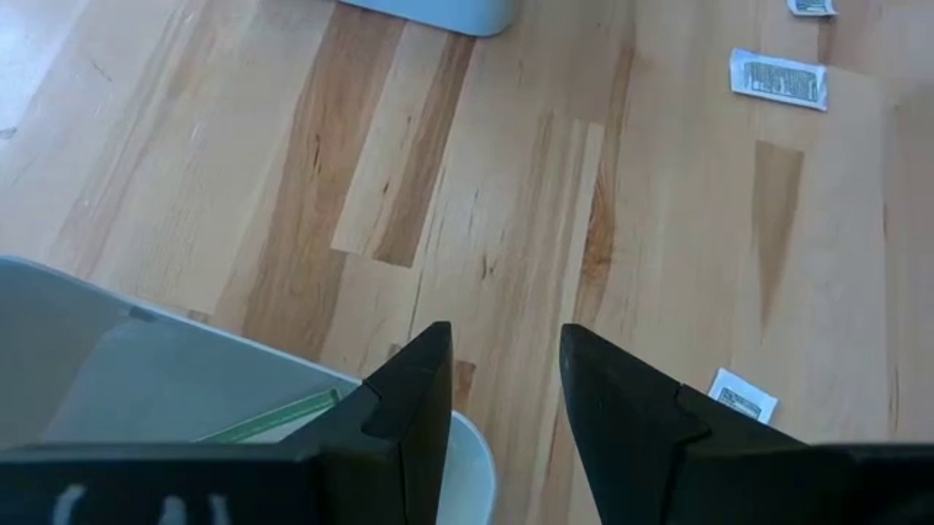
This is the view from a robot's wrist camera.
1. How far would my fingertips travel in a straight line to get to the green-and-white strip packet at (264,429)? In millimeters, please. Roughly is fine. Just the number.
163
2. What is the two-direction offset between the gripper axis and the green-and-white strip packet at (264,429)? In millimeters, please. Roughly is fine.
107 left; 91 down
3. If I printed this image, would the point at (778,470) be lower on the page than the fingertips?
yes
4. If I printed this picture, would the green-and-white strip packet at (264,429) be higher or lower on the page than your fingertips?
lower
